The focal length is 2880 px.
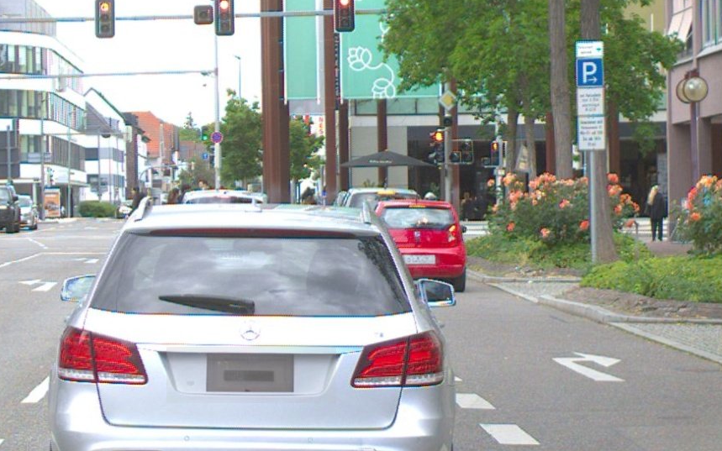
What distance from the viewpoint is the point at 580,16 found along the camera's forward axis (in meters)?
57.3

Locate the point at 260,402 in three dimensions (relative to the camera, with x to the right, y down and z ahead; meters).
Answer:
(-0.42, 0.73, 11.97)

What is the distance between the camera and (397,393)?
39.5 feet

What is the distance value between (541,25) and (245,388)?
48.7 meters

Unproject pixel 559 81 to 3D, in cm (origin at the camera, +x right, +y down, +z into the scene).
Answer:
(443, -320, 6461)

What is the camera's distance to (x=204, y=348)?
39.3 feet

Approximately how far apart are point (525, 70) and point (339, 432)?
4855cm

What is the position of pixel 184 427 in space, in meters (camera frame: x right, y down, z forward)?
(-0.73, 0.83, 11.95)

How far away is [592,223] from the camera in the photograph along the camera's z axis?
176 ft

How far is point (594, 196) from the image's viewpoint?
176 ft

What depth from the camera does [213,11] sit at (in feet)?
242

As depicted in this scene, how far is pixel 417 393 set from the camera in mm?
12060

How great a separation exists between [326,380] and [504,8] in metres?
51.1

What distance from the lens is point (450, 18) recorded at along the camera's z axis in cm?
6386

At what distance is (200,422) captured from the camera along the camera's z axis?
12.0 m
